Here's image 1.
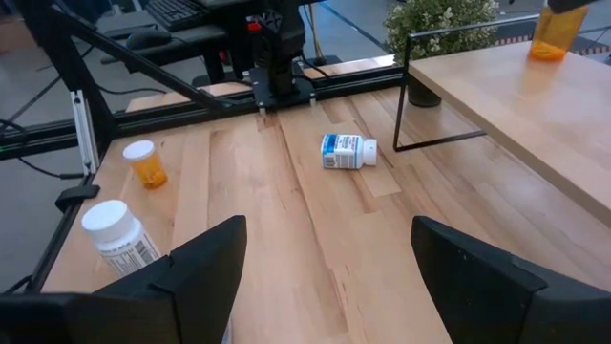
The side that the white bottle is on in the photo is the left.
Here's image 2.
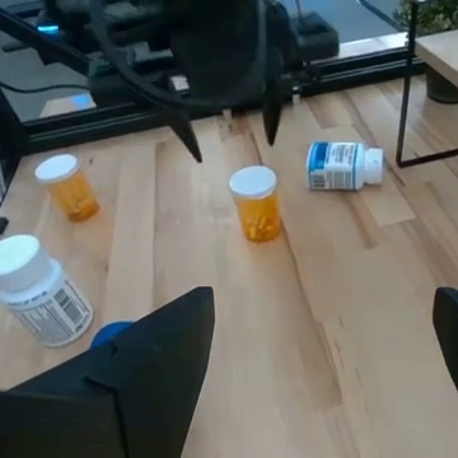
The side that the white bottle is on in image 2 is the left.
